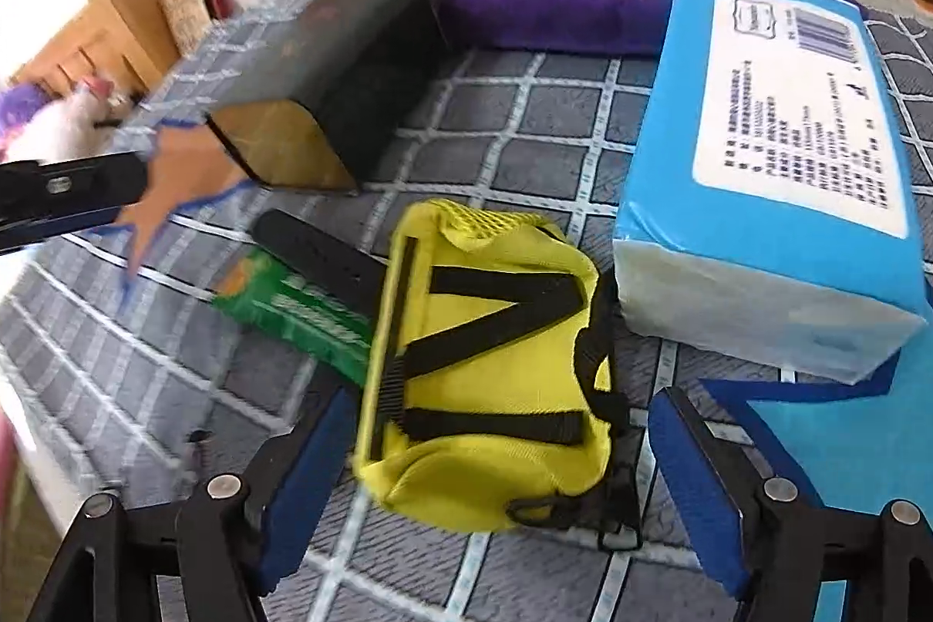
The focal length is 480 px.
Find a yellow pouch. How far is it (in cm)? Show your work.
Position in the image: (493, 360)
Endpoints: (369, 356), (618, 388)
Size in the image = sqrt((618 - 369)^2 + (388 - 356)^2) = 251 px
Real size ≈ 7.6 cm
Distance from the camera = focal length * real size / size in the image = 480 * 7.6 / 251 = 14.5 cm
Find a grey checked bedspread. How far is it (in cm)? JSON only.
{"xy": [532, 113], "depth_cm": 22.2}
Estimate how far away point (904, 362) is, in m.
0.120
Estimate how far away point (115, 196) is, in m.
0.125
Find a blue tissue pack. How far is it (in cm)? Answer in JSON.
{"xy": [771, 175], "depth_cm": 10.8}
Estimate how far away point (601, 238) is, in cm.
17.6
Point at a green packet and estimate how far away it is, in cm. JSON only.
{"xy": [293, 306], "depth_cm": 17.5}
